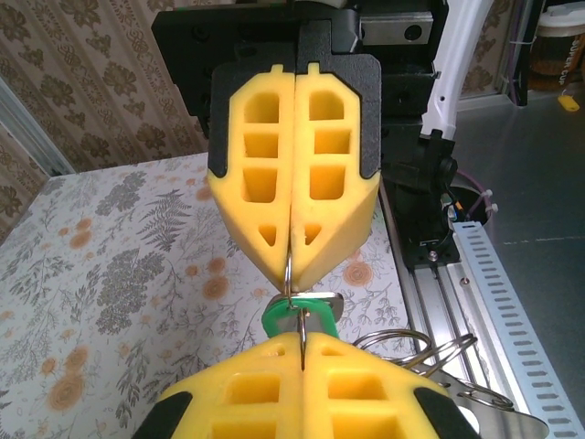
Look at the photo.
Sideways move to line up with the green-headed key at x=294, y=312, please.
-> 2 millimetres to the left.
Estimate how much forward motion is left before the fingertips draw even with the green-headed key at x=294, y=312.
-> 11 millimetres.
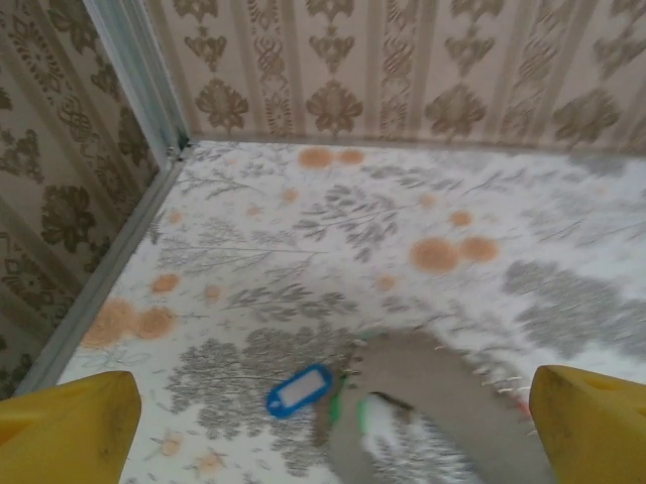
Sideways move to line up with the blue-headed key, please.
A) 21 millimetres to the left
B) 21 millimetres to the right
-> A)
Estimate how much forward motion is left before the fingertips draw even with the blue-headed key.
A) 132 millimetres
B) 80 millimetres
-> A)
